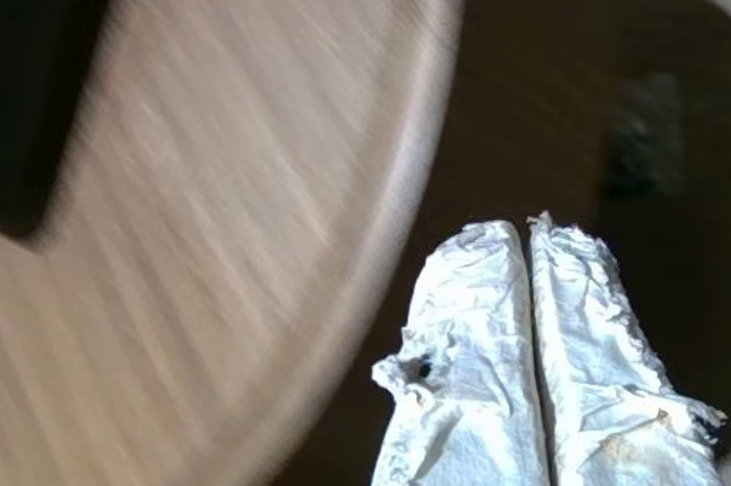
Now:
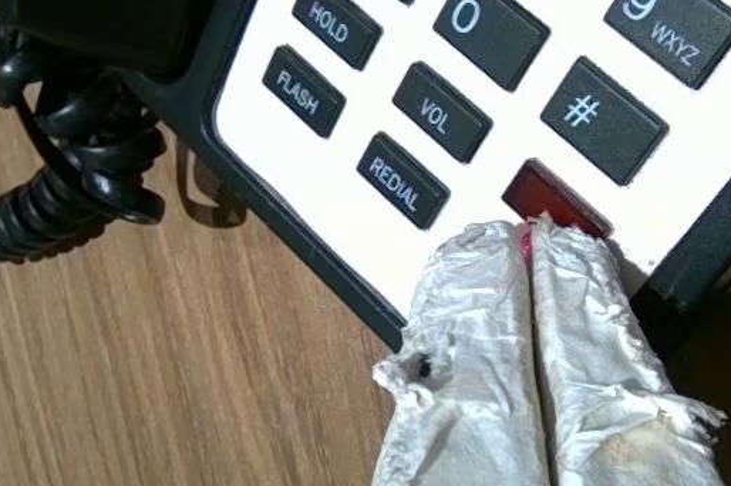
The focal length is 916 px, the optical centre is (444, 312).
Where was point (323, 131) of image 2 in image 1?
out of view
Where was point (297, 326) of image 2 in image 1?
out of view
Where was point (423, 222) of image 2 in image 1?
out of view
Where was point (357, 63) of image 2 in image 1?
out of view
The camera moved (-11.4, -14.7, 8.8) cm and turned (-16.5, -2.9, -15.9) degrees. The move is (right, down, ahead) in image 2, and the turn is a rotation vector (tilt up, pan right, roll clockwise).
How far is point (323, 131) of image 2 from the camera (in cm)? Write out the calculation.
Match in image 1: out of view, so can't triangulate
Estimated depth ≈ 13.9 cm
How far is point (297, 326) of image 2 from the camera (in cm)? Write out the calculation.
Match in image 1: out of view, so can't triangulate
Estimated depth ≈ 19.1 cm
